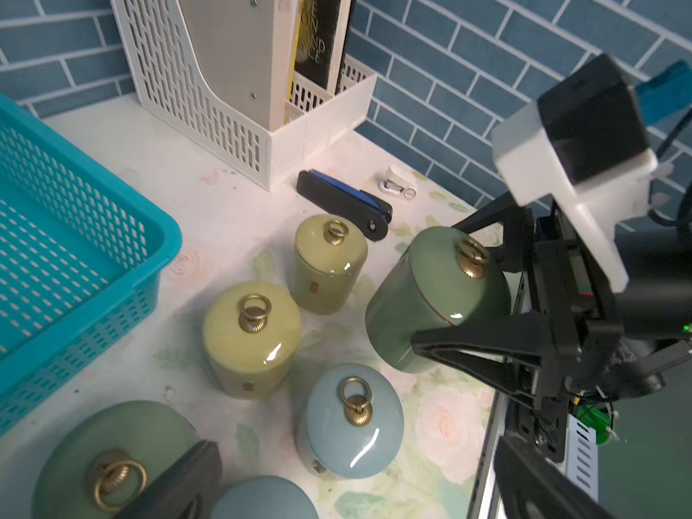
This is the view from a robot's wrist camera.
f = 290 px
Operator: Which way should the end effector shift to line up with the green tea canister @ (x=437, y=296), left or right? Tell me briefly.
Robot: Right!
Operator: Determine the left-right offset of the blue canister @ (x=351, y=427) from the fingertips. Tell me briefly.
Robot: Around 0.004m to the left.
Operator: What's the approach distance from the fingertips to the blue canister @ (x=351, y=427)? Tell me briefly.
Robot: 0.083m in the pointing direction.
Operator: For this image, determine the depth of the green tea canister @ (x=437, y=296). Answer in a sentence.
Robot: It's about 0.180m away.
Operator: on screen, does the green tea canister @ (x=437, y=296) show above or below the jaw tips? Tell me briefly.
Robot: In the frame, the green tea canister @ (x=437, y=296) is above the jaw tips.
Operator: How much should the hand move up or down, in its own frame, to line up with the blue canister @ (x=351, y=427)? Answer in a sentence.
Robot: The gripper should go 0.102m down.
